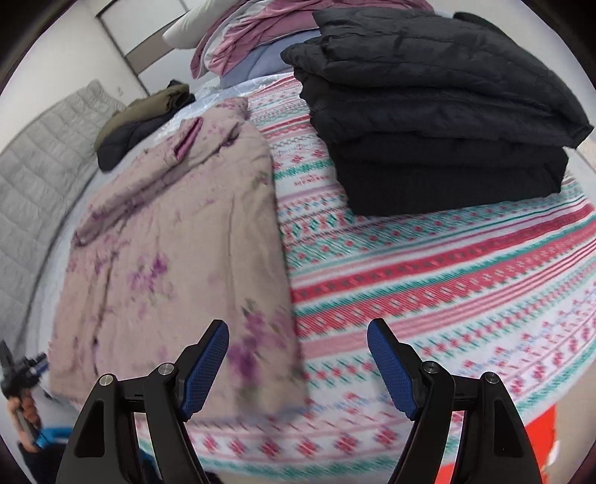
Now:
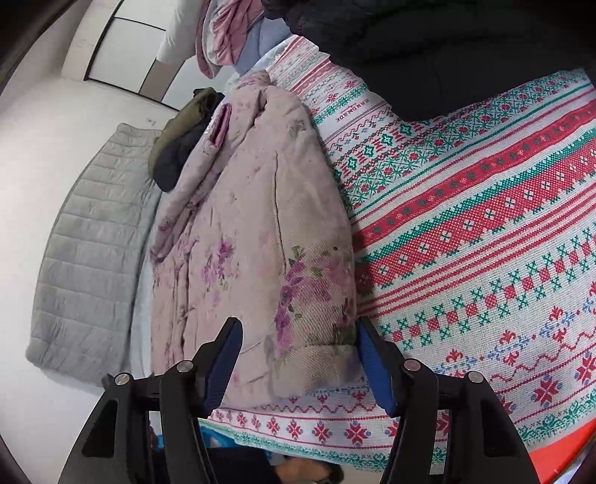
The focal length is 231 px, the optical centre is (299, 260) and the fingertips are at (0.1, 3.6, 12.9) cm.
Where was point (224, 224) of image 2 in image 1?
[163, 240]
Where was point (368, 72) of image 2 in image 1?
[343, 166]
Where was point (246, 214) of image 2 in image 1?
[190, 241]
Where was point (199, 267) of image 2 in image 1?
[126, 271]
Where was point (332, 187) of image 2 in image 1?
[280, 251]
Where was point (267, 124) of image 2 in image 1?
[233, 162]
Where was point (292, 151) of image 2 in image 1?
[250, 202]
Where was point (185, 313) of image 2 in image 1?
[102, 313]
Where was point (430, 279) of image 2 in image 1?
[339, 340]
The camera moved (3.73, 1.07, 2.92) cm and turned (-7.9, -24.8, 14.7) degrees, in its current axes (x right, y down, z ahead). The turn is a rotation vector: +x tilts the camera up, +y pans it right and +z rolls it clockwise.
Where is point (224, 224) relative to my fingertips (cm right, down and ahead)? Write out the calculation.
Same point in image 1: (163, 240)
Lens distortion: too large to triangulate
Depth by eye ≈ 28.5 cm
Right of the camera ≈ -9.7 cm
Down from the camera ≈ -4.7 cm
From the fingertips = (right, down, depth) - fingertips = (-9.7, -4.7, 28.5) - (0.1, 3.6, 12.9) = (-9.8, -8.3, 15.6) cm
Between the fingers? no
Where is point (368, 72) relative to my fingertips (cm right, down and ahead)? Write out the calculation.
Same point in image 1: (343, 166)
Lens distortion: too large to triangulate
Depth by eye ≈ 11.5 cm
Right of the camera ≈ 4.8 cm
Down from the camera ≈ -13.1 cm
From the fingertips = (right, down, depth) - fingertips = (4.8, -13.1, 11.5) - (0.1, 3.6, 12.9) = (4.7, -16.7, -1.4) cm
Between the fingers? no
